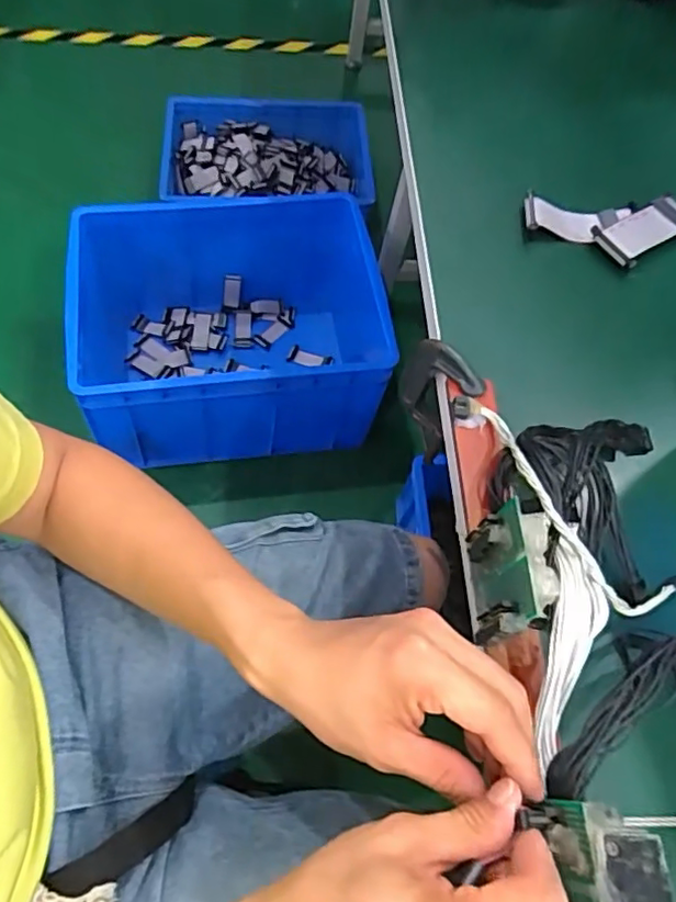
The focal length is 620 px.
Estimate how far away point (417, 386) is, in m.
0.470
